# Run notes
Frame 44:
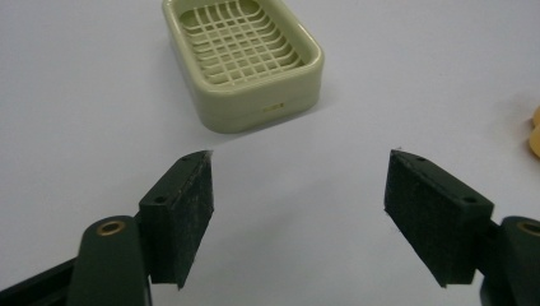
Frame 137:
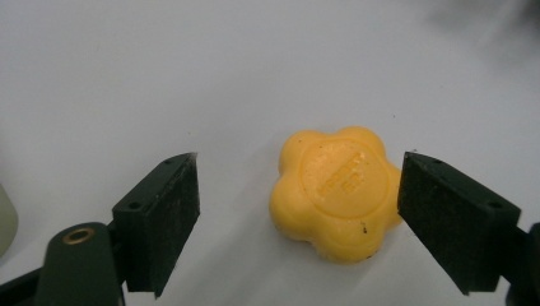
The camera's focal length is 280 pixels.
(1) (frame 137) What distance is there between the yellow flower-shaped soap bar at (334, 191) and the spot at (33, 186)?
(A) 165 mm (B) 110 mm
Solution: A
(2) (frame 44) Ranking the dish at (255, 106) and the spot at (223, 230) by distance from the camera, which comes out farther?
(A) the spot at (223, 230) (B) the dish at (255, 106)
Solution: B
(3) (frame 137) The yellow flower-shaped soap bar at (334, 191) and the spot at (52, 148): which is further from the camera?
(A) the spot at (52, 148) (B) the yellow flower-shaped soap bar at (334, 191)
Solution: A
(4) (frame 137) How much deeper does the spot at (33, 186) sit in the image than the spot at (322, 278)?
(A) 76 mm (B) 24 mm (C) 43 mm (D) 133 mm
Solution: B
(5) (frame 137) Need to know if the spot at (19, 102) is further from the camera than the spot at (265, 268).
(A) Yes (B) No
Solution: A
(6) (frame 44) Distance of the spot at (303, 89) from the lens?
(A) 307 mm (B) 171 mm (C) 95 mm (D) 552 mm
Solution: B
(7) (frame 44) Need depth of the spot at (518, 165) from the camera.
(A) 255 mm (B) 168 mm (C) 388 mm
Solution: B
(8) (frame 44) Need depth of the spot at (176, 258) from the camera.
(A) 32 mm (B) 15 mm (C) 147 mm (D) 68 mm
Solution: D
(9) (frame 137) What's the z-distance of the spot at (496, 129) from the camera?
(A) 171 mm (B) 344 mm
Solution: A
